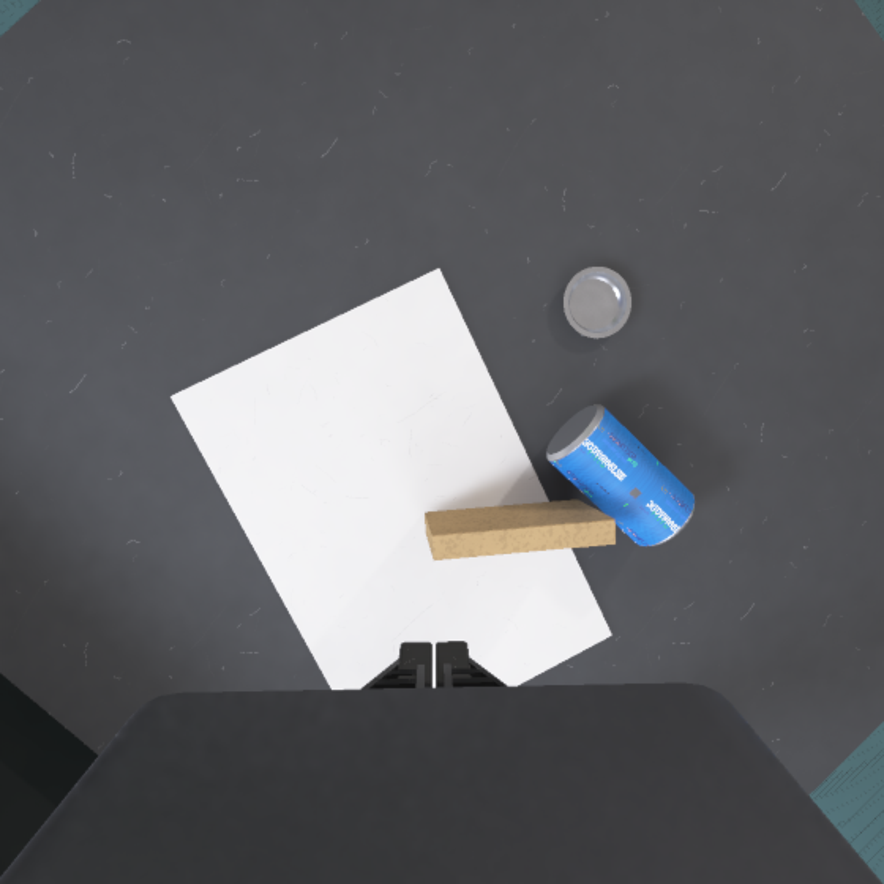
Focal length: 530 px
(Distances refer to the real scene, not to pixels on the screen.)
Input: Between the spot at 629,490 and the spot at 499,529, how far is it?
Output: Approximately 0.118 m.
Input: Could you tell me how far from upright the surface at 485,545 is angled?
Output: Approximately 90°.
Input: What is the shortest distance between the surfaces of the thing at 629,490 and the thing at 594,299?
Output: Approximately 0.063 m.
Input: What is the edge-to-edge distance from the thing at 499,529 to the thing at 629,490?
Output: Approximately 0.005 m.
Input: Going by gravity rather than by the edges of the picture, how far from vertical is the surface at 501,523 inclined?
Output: Approximately 1°.
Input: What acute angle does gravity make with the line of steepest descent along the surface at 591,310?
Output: Approximately 90°.
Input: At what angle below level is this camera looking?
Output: Approximately 83°.
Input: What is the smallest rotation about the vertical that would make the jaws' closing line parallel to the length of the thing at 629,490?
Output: Approximately 43°.
